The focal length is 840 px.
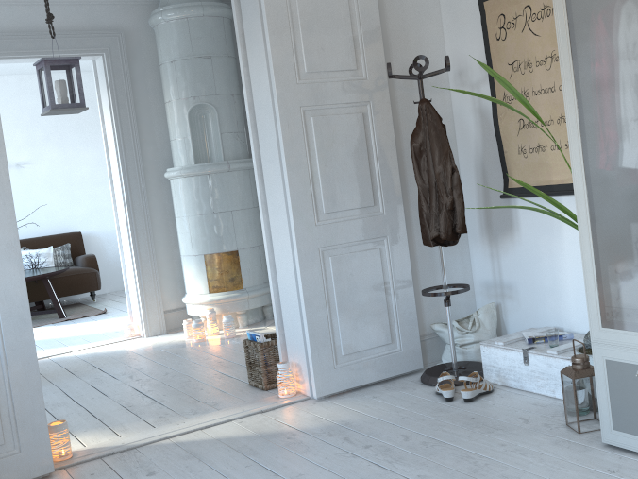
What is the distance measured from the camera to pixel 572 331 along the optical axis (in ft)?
13.7

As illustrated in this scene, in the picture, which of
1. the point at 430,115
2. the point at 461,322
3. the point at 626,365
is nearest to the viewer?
the point at 626,365

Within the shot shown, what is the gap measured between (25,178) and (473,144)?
23.8 ft

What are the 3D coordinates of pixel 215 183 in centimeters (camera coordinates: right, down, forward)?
(-81, -44, 666)

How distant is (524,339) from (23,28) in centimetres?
464

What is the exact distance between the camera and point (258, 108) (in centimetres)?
438

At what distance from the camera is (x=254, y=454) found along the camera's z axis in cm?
358

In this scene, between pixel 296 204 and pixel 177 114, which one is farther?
pixel 177 114

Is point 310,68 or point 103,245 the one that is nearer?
point 310,68

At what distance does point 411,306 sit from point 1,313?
205cm

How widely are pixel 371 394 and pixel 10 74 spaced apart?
771 centimetres

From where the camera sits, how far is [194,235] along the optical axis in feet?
22.1

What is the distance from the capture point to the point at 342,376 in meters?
4.32

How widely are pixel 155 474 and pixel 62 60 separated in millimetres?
2701

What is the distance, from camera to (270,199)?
4.42m

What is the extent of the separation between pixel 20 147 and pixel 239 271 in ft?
16.1

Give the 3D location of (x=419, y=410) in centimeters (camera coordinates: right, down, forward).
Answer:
(47, 79, 387)

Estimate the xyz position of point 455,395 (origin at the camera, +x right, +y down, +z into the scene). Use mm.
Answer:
(660, 752, 4026)

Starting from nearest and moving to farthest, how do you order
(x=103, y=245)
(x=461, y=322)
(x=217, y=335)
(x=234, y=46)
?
(x=461, y=322) < (x=217, y=335) < (x=234, y=46) < (x=103, y=245)

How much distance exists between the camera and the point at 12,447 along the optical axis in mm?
3588

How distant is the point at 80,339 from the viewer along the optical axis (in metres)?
7.36

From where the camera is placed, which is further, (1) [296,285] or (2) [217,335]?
(2) [217,335]

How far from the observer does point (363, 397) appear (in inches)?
166
